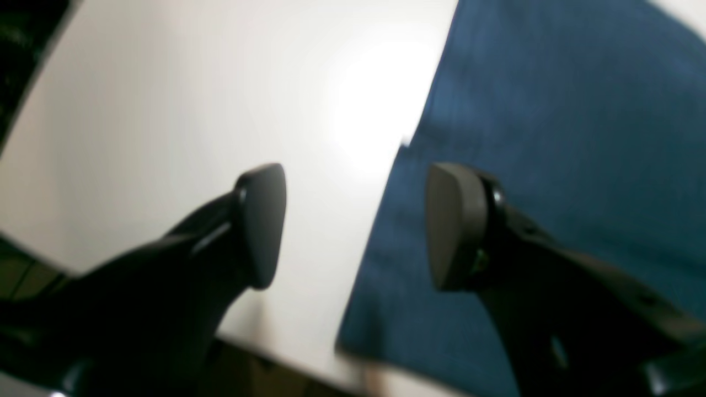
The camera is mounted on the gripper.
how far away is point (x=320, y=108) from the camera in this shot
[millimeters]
226 millimeters
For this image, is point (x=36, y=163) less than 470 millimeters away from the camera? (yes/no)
yes
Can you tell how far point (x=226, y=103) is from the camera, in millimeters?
230 millimeters
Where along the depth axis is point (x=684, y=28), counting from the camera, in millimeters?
230 millimeters
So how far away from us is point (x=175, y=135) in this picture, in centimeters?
22.6 centimeters
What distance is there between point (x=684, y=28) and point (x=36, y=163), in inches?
20.5 inches
